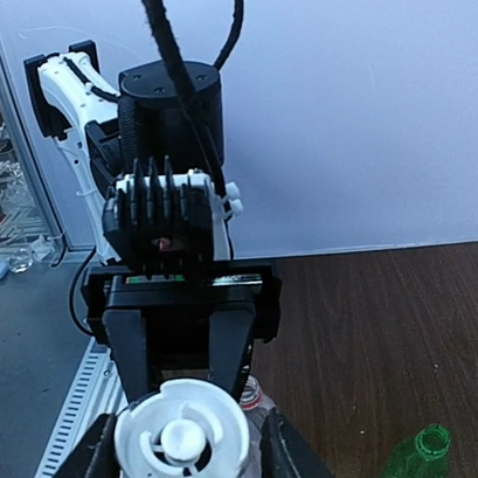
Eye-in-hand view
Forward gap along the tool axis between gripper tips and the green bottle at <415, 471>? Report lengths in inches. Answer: approximately 3.5 inches
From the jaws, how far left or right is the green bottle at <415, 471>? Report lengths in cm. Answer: 20.0 centimeters to the right
